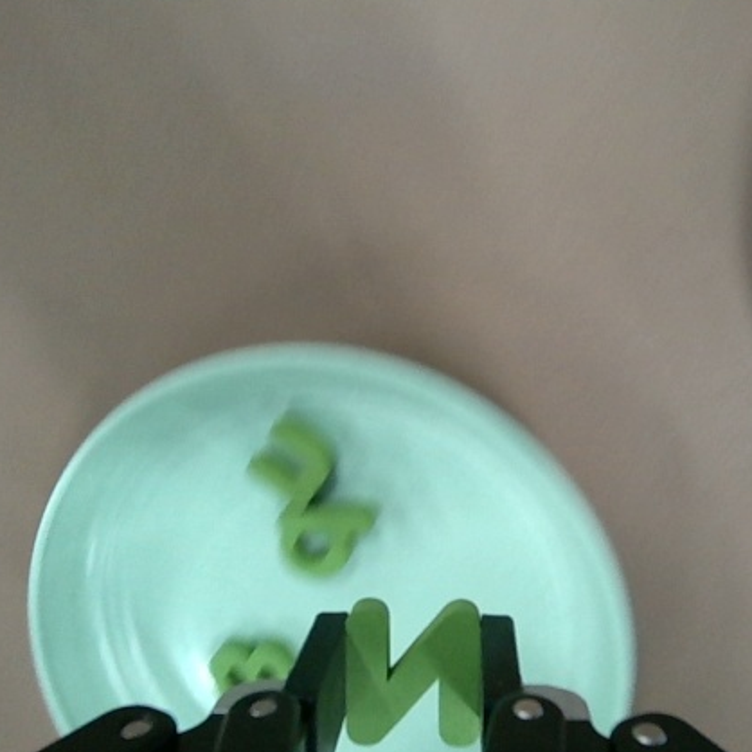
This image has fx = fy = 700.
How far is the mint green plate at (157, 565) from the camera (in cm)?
22.7
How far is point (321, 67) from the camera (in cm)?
21.2
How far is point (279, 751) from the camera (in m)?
0.103
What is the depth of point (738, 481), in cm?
22.1
